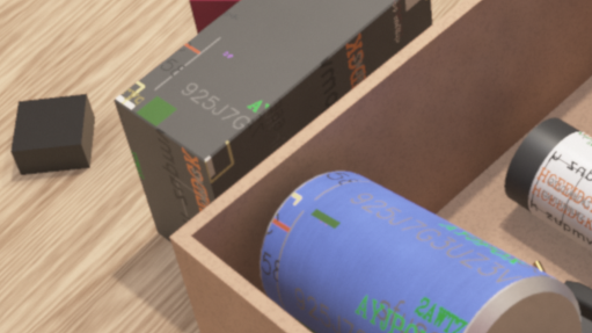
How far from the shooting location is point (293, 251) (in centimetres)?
52.6

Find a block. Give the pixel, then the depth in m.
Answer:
(53, 135), 0.718 m

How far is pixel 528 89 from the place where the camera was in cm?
67.5

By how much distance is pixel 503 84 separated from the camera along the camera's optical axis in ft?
2.143

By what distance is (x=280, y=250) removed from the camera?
1.745 ft

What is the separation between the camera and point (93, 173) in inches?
28.48

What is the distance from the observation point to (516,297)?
461mm

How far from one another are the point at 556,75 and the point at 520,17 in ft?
0.223

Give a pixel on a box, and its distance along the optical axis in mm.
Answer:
(268, 71), 613 mm

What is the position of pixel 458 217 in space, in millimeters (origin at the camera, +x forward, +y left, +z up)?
(668, -81, -25)

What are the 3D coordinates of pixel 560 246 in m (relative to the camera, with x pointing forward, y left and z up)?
(0.649, -0.128, -0.039)

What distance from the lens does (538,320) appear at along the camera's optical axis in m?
0.470

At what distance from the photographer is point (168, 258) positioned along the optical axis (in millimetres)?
679
